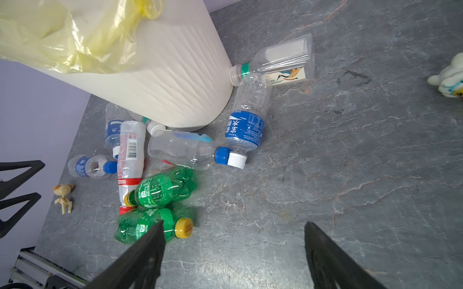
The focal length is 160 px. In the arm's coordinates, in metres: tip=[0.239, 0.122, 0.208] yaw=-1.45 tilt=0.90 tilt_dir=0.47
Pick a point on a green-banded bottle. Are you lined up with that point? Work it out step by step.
Green-banded bottle: pixel (163, 189)
Where the gripper would land, going straight down: (280, 214)
Offset right in the image ≈ -0.199 m
Offset up in the image ≈ 0.041 m
Image right, in the arm's axes = (cos(yaw), sin(yaw)) = (cos(-1.45), sin(-1.45)) = (0.121, -0.993)
Image up, in the arm's axes = (-sin(yaw), cos(yaw)) = (0.993, 0.121)
Move = offset right × image right + offset up × image up = -0.199 × (0.121, -0.993) + 0.041 × (0.993, 0.121) = (0.017, 0.203) m
Goal = tip + move = (0.239, 0.122) + (0.017, 0.203) = (0.256, 0.325) m
Length of the move = √(0.017² + 0.203²) = 0.204 m
Lined up (within 0.02 m)? 0.204 ≥ 0.02, so no
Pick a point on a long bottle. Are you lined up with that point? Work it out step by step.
Long bottle: pixel (285, 61)
Where the gripper would land, going straight down: (280, 214)
Offset right in the image ≈ 0.041 m
Offset up in the image ≈ 0.228 m
Image right, in the arm's axes = (cos(yaw), sin(yaw)) = (cos(-1.45), sin(-1.45)) = (0.121, -0.993)
Image up, in the arm's axes = (-sin(yaw), cos(yaw)) = (0.993, 0.121)
Move = offset right × image right + offset up × image up = 0.041 × (0.121, -0.993) + 0.228 × (0.993, 0.121) = (0.231, -0.013) m
Goal = tip + move = (0.239, 0.122) + (0.231, -0.013) = (0.470, 0.109) m
Length of the move = √(0.231² + (-0.013)²) = 0.231 m
Lined up (within 0.02 m)? 0.231 ≥ 0.02, so no
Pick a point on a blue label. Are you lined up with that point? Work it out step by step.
Blue label: pixel (245, 128)
Where the gripper would land, going straight down: (280, 214)
Offset right in the image ≈ -0.035 m
Offset up in the image ≈ 0.125 m
Image right, in the arm's axes = (cos(yaw), sin(yaw)) = (cos(-1.45), sin(-1.45)) = (0.121, -0.993)
Image up, in the arm's axes = (-sin(yaw), cos(yaw)) = (0.993, 0.121)
Move = offset right × image right + offset up × image up = -0.035 × (0.121, -0.993) + 0.125 × (0.993, 0.121) = (0.120, 0.050) m
Goal = tip + move = (0.239, 0.122) + (0.120, 0.050) = (0.359, 0.172) m
Length of the move = √(0.120² + 0.050²) = 0.130 m
Lined up (within 0.02 m)? 0.130 ≥ 0.02, so no
